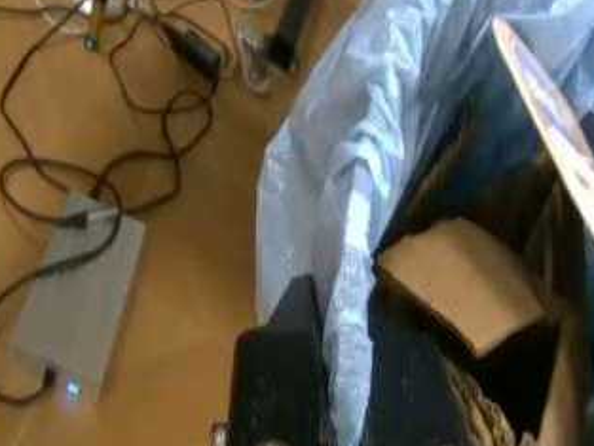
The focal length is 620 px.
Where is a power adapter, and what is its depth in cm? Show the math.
Pixel: (80, 300)
Endpoints: (41, 279), (125, 313)
Span in the image = sqrt((125 - 41)^2 + (313 - 279)^2) = 91 px
True span ≈ 13.1 cm
Depth = focal length * true span / span in the image = 620 * 13.1 / 91 = 89.3 cm
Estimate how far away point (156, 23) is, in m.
1.36
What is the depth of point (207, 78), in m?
1.35
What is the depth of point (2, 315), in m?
0.92
